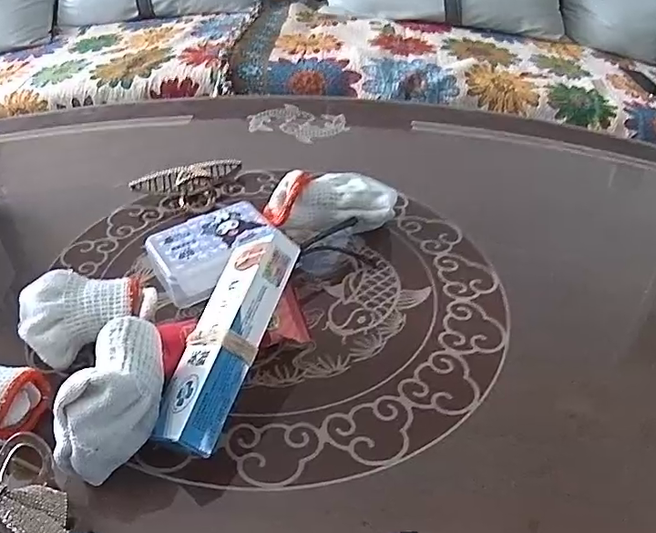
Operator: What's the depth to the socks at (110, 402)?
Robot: 264 mm.
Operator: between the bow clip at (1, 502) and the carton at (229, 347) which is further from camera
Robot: The carton.
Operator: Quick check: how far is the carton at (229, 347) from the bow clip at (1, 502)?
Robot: 149 mm.
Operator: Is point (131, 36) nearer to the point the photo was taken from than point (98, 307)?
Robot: No.
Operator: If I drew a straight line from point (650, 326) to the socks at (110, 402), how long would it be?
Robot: 404 mm.
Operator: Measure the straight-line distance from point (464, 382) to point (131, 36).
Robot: 1167 mm.
